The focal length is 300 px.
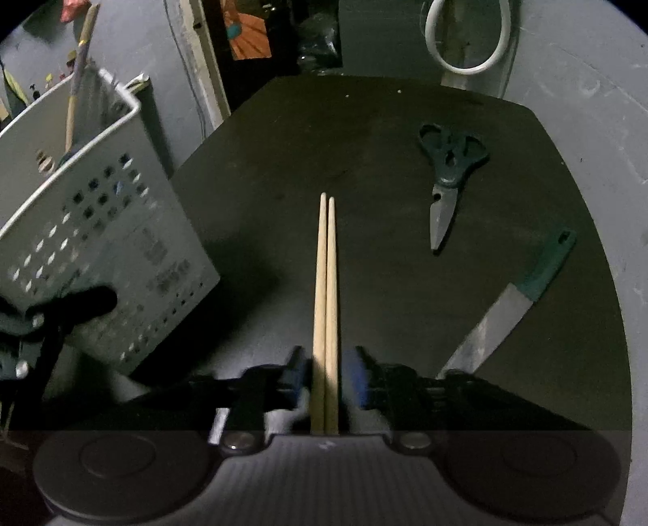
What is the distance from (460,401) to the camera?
72mm

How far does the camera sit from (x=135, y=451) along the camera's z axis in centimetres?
4.6

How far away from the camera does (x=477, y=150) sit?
0.303 meters

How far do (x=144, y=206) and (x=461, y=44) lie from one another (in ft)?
2.580

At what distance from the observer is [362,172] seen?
0.289 metres

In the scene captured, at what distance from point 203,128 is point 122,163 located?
0.984 metres

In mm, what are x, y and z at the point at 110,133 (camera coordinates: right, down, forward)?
(-101, -69, 99)

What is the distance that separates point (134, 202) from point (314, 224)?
15.2cm

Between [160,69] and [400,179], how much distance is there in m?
0.969

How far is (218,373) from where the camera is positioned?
0.600 ft

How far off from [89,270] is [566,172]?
48.3 cm

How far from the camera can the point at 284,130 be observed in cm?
35.4

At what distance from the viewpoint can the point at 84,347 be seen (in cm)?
13.6

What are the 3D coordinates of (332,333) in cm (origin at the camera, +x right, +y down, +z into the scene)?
(0.2, 2.9, 17.7)

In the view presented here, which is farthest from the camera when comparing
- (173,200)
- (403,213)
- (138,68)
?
(138,68)

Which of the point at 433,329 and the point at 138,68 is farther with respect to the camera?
the point at 138,68

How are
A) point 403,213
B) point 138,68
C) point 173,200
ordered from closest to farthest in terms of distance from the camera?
1. point 173,200
2. point 403,213
3. point 138,68

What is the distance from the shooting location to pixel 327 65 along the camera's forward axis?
4.528 ft

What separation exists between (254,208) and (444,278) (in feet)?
0.584

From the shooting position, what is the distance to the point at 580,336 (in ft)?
0.567

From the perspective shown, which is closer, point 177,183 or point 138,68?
point 177,183

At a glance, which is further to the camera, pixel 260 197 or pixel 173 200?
pixel 260 197

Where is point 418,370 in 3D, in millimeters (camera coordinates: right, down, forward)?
(56, 54, 179)
